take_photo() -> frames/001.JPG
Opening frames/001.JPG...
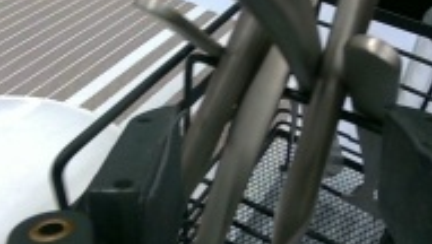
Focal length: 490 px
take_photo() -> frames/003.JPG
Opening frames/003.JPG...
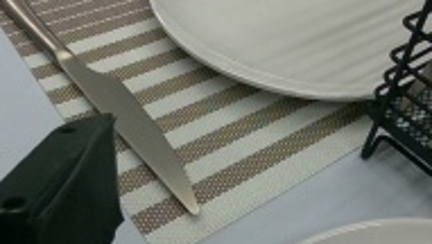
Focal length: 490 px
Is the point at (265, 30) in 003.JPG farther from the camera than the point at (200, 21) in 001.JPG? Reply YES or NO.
NO
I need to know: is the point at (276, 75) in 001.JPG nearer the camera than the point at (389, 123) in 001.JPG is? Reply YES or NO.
NO
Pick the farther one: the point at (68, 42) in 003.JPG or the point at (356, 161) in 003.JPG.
the point at (68, 42) in 003.JPG
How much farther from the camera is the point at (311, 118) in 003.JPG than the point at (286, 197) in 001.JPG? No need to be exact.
134 mm
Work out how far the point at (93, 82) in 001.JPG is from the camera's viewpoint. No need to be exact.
around 364 mm
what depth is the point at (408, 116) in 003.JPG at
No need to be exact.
around 217 mm
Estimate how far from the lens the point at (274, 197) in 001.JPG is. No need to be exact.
around 294 mm
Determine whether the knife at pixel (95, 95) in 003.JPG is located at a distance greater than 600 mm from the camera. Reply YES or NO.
NO
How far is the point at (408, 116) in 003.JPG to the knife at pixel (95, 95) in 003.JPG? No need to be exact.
around 154 mm
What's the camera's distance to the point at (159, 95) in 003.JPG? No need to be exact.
around 266 mm
